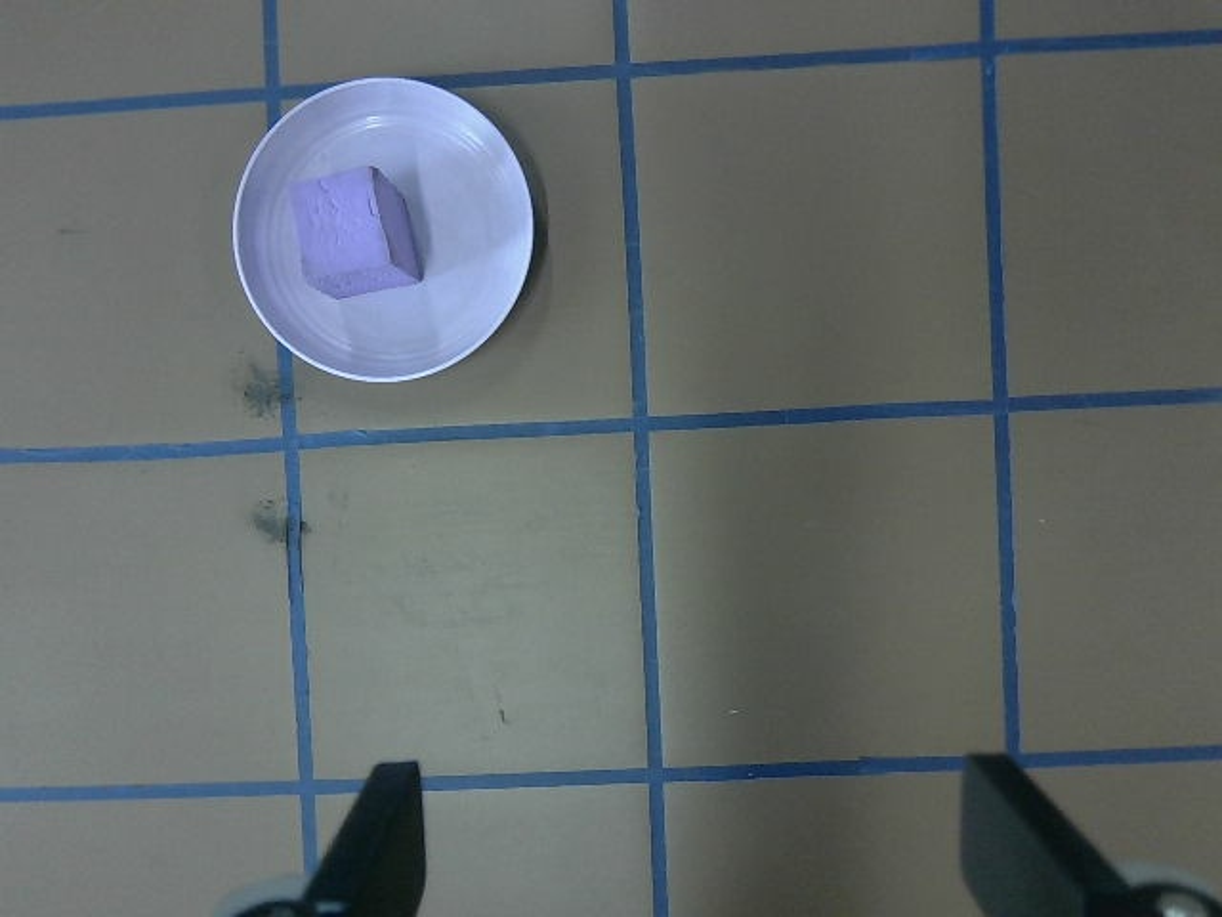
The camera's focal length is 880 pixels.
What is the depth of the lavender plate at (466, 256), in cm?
58.0
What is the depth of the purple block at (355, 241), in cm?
52.9
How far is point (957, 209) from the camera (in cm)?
59.0
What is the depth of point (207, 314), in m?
0.609
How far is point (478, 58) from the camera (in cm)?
60.1
